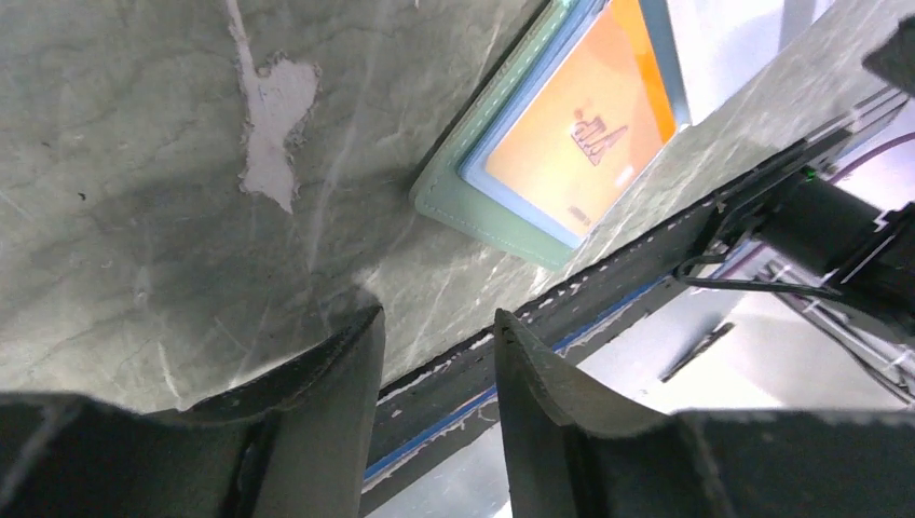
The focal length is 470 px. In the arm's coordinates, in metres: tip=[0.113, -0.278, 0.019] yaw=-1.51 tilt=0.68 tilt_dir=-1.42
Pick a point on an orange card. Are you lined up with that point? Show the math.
Orange card: pixel (577, 118)
Where the gripper would land if lowered vertically: (414, 292)
Offset right in the picture ≈ 0.048 m
Offset up in the picture ≈ 0.054 m
Picture right, in the arm's axes = (cos(yaw), sin(yaw)) = (cos(-1.51), sin(-1.51)) = (0.061, -0.998)
Picture up, in the arm's axes = (-sin(yaw), cos(yaw)) = (0.998, 0.061)
Move = offset right × picture right + offset up × picture up = 0.048 × (0.061, -0.998) + 0.054 × (0.998, 0.061) = (0.057, -0.045) m
Goal = tip + move = (0.113, -0.278) + (0.057, -0.045) = (0.170, -0.323) m
Length of the move = √(0.057² + (-0.045)²) = 0.073 m
Lined up (within 0.02 m)? 0.073 ≥ 0.02, so no
